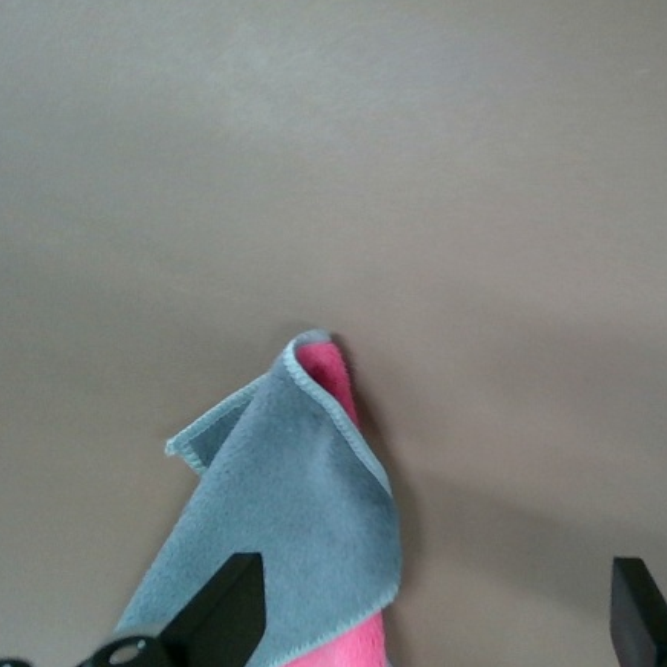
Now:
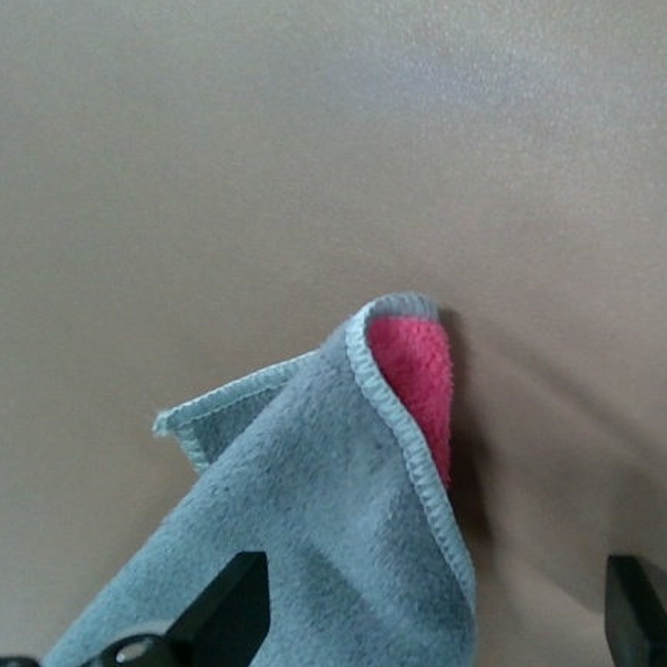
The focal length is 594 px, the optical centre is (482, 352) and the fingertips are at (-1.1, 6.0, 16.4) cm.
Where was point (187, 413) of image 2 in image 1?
[184, 437]
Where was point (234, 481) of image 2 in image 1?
[232, 464]
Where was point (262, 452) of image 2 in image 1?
[247, 440]
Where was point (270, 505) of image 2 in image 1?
[256, 474]
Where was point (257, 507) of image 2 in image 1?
[249, 477]
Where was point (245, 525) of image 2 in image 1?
[243, 492]
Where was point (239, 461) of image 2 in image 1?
[232, 451]
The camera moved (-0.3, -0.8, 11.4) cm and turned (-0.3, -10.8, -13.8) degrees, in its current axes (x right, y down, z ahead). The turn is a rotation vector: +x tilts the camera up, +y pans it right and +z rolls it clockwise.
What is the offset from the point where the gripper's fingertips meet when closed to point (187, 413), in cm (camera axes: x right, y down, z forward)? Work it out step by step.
Same point in image 1: (184, 437)
Lens distortion: small
With the camera's turn undone = (184, 437) rotated by (0.3, 10.8, 13.8) degrees = (303, 372)
Shift in x = 303 − 187 = 116 px
Pixels from centre = 303 − 482 = -179 px
Depth = (focal length × move right − pixels from centre × move ahead) ÷ shift = (594 × (-0.3) − (-179) × 11.4) ÷ 116 = (-178.2 − (-2040.6)) ÷ 116 = 1862.4 ÷ 116 = 16.1 cm
Right of the camera = (x − centre x) × depth ÷ focal length = (187 − 482) × 16.1 ÷ 594 = -8.0 cm
Down from the camera = (y − centre y) × depth ÷ focal length = (413 − 352) × 16.1 ÷ 594 = 1.7 cm
From the fingertips = (right, down, depth) − fingertips = (-8.0, 1.7, 16.1) − (-1.1, 6.0, 16.4) = (-6.9, -4.3, -0.3) cm
Between the fingers? no
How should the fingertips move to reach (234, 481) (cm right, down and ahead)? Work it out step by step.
Same point in image 1: (232, 464)
Lens distortion: small
With the camera's turn undone = (232, 464) rotated by (0.3, 10.8, 13.8) degrees = (337, 408)
Shift in x = 337 − 234 = 103 px
Pixels from centre = 337 − 482 = -145 px
Depth = (focal length × move right − pixels from centre × move ahead) ÷ shift = (594 × (-0.3) − (-145) × 11.4) ÷ 103 = (-178.2 − (-1653)) ÷ 103 = 1474.8 ÷ 103 = 14.3 cm
Right of the camera = (x − centre x) × depth ÷ focal length = (234 − 482) × 14.3 ÷ 594 = -6.0 cm
Down from the camera = (y − centre y) × depth ÷ focal length = (481 − 352) × 14.3 ÷ 594 = 3.1 cm
From the fingertips = (right, down, depth) − fingertips = (-6.0, 3.1, 14.3) − (-1.1, 6.0, 16.4) = (-4.9, -2.9, -2.1) cm
Between the fingers? no
